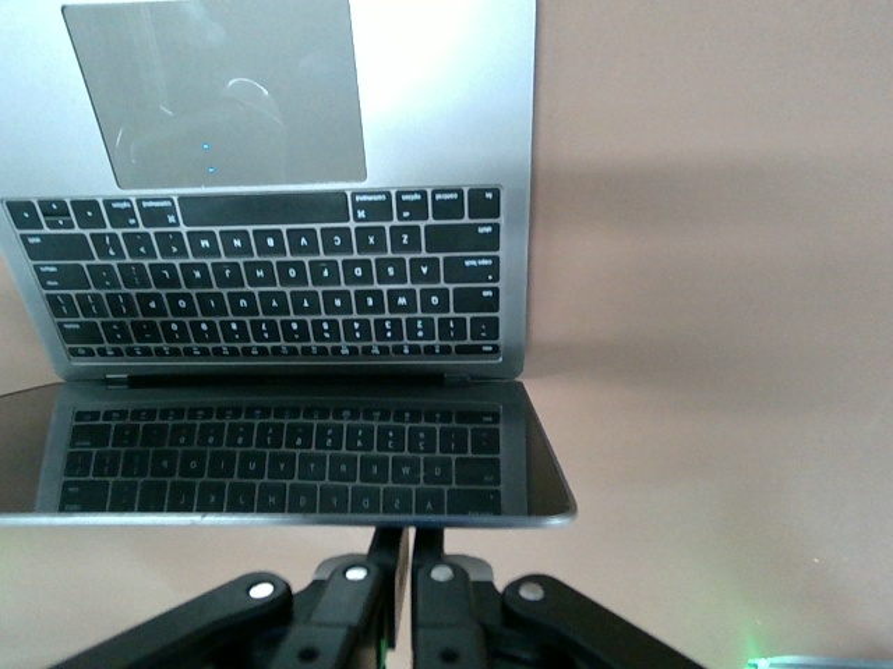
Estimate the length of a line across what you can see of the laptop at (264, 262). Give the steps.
Real span: about 30.0 cm
Edge pixels: (9, 262), (526, 262)
Apparent span = 526 - 9 = 517 px
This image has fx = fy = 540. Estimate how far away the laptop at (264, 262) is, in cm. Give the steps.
Distance from the camera = focal length * real span / apparent span = 540 * 30.0 / 517 = 31.3 cm
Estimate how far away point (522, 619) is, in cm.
10.4
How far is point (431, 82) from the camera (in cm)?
25.8
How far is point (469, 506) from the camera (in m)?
0.17
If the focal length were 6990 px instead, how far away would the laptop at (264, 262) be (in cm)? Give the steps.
Distance from the camera = focal length * real span / apparent span = 6990 * 30.0 / 517 = 405.6 cm
